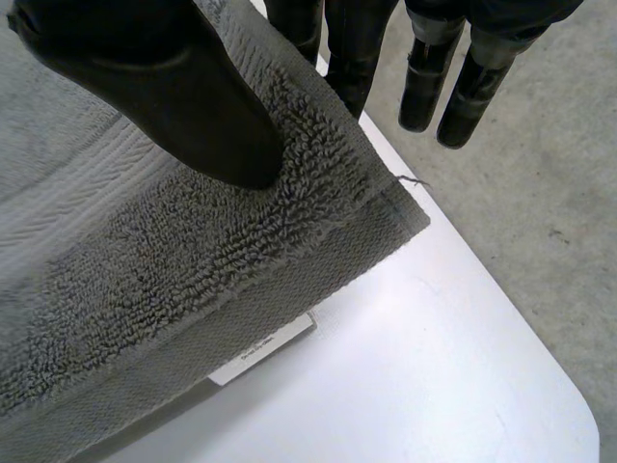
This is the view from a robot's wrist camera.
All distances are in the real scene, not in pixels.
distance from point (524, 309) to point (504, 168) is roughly twenty-one centimetres
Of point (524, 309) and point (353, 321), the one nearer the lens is point (353, 321).
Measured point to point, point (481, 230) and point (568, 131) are seventeen centimetres apart.
